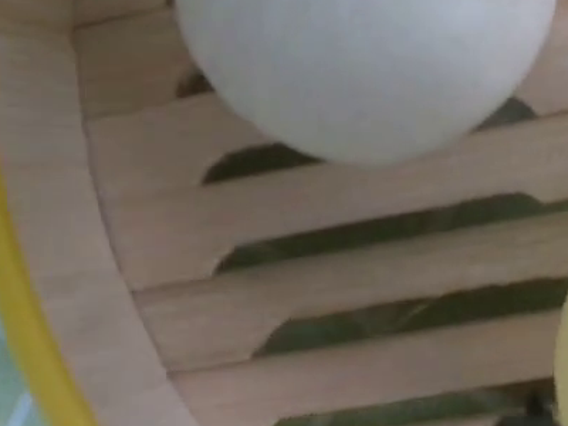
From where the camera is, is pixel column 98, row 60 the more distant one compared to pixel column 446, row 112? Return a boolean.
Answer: true
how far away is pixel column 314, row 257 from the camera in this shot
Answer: roughly 20 centimeters
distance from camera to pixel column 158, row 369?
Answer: roughly 20 centimeters
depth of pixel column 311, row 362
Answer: roughly 20 centimeters
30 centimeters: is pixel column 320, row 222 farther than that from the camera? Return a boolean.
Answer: false
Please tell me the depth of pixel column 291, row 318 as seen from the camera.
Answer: roughly 20 centimeters
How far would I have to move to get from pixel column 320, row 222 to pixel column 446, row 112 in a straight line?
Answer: roughly 4 centimeters
